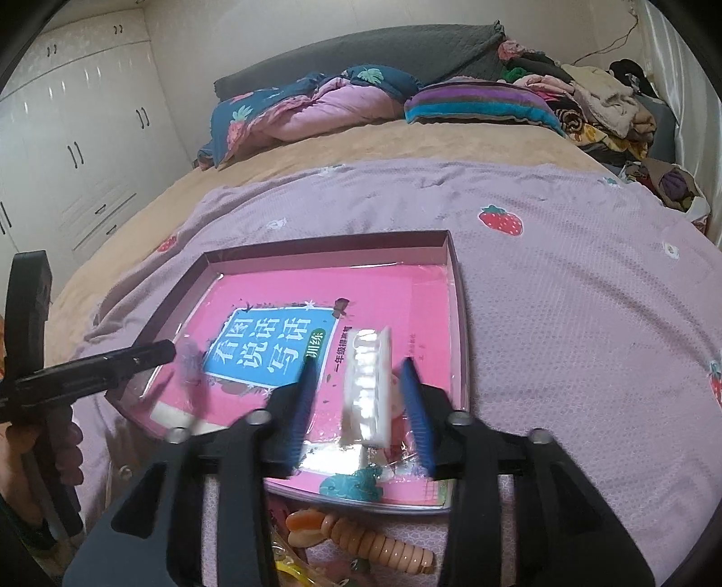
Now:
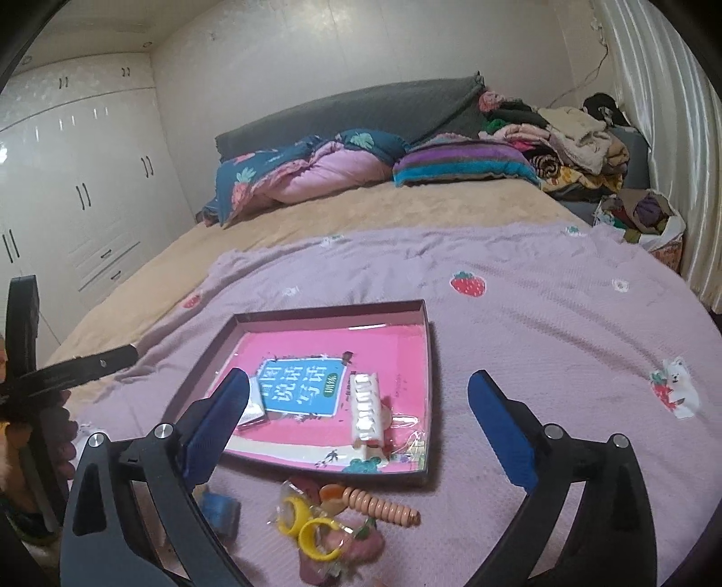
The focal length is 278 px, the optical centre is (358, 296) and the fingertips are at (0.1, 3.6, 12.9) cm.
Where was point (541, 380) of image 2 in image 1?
[602, 361]
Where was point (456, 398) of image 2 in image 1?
[496, 376]
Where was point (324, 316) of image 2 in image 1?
[314, 251]
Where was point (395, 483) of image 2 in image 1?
[403, 514]
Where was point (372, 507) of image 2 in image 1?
[366, 548]
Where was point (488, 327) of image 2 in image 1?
[531, 276]
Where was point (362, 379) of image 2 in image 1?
[366, 338]
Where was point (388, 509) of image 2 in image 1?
[389, 553]
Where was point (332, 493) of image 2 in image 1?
[305, 523]
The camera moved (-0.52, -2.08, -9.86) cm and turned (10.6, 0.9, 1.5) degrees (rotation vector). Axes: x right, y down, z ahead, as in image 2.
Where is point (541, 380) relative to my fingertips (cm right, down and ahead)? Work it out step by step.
In image 1: (602, 361)
Lens distortion: too large to triangulate
Depth by eye ≈ 23.6 cm
Right of the camera ≈ 19.2 cm
Down from the camera ≈ 8.9 cm
Offset = (right, down, depth) - fingertips = (19.2, 8.9, 23.6) - (0.1, 3.6, 12.9) = (19.1, 5.3, 10.7) cm
Would the fingertips close on that exact spot? no
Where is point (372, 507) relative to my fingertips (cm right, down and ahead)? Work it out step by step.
In image 1: (366, 548)
Lens distortion: too large to triangulate
Depth by eye ≈ 17.2 cm
Right of the camera ≈ 1.1 cm
Down from the camera ≈ 16.6 cm
Offset = (right, down, depth) - fingertips = (1.1, 16.6, 17.2) - (0.1, 3.6, 12.9) = (1.0, 13.0, 4.3) cm
Would the fingertips close on that exact spot? no
